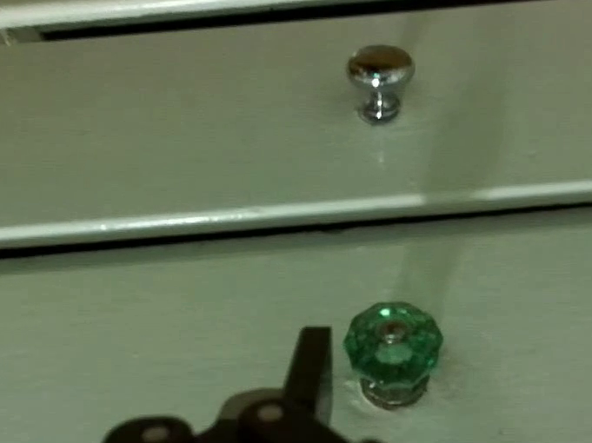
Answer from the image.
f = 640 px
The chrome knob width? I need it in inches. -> approx. 1.0 inches
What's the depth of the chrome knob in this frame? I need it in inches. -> approx. 10.9 inches
